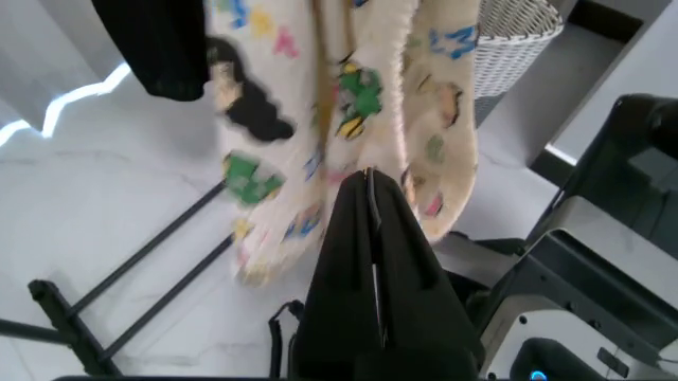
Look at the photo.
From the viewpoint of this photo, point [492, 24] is 77.0 cm away.
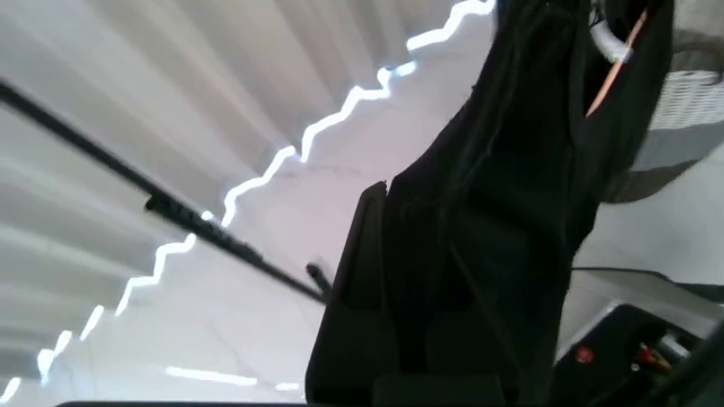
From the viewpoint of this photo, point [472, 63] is 141.4 cm away.
